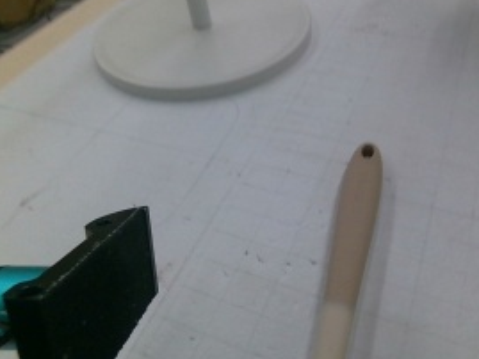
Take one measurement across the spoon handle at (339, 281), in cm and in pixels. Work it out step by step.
True size ~ 1.9 cm
Edges: (324, 278), (362, 286)
Apparent size = sqrt((362 - 324)**2 + (286 - 278)**2) = 39 px
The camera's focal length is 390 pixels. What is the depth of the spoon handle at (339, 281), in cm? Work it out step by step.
Distance = focal length * true size / apparent size = 390 * 1.9 / 39 = 19.0 cm
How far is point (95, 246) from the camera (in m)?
0.07
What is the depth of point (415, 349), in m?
0.18
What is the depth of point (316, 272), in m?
0.21
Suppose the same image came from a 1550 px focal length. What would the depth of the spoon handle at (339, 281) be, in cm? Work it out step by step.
Distance = focal length * true size / apparent size = 1550 * 1.9 / 39 = 75.5 cm
